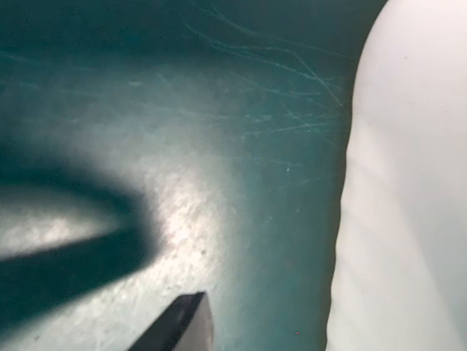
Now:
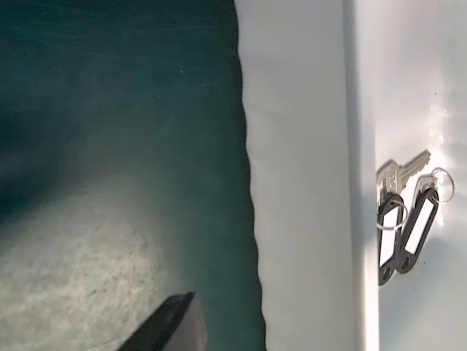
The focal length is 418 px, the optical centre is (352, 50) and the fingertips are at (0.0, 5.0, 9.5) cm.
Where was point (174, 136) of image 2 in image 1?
[269, 232]
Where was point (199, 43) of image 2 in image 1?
[309, 141]
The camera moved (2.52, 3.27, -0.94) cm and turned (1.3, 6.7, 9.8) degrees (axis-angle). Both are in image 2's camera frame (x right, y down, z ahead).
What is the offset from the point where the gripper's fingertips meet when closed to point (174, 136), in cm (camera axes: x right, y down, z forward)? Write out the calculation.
In image 1: (269, 232)
Lens distortion: small
Corrected for the turn = (269, 232) rotated by (-1.3, -6.7, -9.8) degrees = (251, 265)
Disparity in y = 265 - 136 = 129 px
Pixels from centre = 265 - 50 = 215 px
Depth = (focal length * move down - pixels from centre * move ahead) / disparity = (418 * 3.27 - 215 * (-0.94)) / 129 = (1366.86 - (-202.1)) / 129 = 1568.96 / 129 = 12.2 cm
Right of the camera ~ -5.2 cm
Down from the camera ~ 2.3 cm
From the fingertips = (right, down, depth) - fingertips = (-5.2, 2.3, 12.2) - (0.0, 5.0, 9.5) = (-5.2, -2.7, 2.7) cm
Between the fingers? no
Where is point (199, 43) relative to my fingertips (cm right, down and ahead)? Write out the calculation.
In image 1: (309, 141)
Lens distortion: small
Corrected for the turn = (309, 141) rotated by (-1.3, -6.7, -9.8) degrees = (276, 163)
Disparity in y = 163 - 43 = 120 px
Pixels from centre = 163 - 50 = 113 px
Depth = (focal length * move down - pixels from centre * move ahead) / disparity = (418 * 3.27 - 113 * (-0.94)) / 120 = (1366.86 - (-106.22)) / 120 = 1473.08 / 120 = 12.3 cm
Right of the camera = (x - centre x) * depth / focal length = (199 - 352) * 12.3 / 418 = -4.5 cm
Down from the camera = (y - centre y) * depth / focal length = (43 - 50) * 12.3 / 418 = -0.2 cm
From the fingertips = (right, down, depth) - fingertips = (-4.5, -0.2, 12.3) - (0.0, 5.0, 9.5) = (-4.5, -5.2, 2.8) cm
Between the fingers? no
